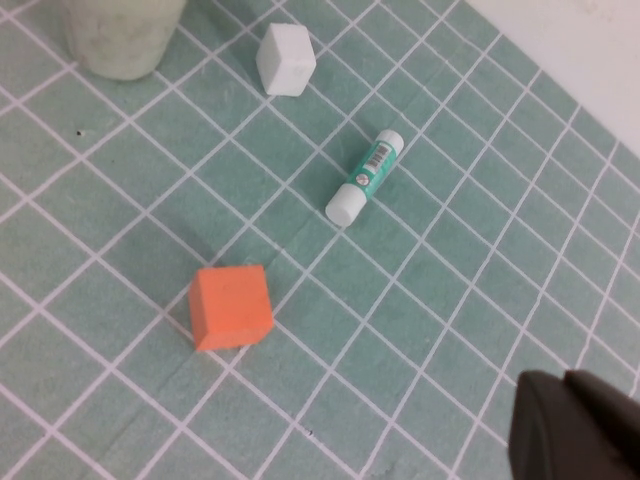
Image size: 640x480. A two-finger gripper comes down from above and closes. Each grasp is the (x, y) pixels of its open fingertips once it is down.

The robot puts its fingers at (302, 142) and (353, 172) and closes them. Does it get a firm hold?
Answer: No

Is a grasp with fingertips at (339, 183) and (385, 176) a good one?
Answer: No

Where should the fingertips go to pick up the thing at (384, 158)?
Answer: [[339, 161], [386, 199]]

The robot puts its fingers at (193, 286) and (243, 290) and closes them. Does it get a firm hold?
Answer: No

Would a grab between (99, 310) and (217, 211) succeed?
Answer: No

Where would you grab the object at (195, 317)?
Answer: [[161, 319], [280, 317]]

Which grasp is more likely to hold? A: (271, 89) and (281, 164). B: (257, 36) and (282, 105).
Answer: B

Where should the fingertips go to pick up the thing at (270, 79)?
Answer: [[240, 92], [317, 50]]

